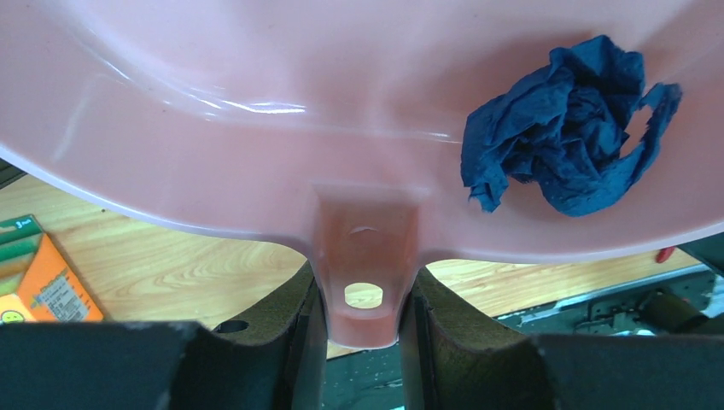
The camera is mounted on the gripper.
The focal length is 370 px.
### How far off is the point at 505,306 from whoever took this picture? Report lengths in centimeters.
Estimated at 50.5 cm.

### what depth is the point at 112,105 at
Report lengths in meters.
Roughly 0.086 m from the viewpoint.

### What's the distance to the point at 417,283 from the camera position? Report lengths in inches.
4.1 in.

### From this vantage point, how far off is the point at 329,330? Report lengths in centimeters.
Depth: 11.2 cm.

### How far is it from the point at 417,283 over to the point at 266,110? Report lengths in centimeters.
Just about 6.3 cm.

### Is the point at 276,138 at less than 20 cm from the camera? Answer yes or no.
Yes.

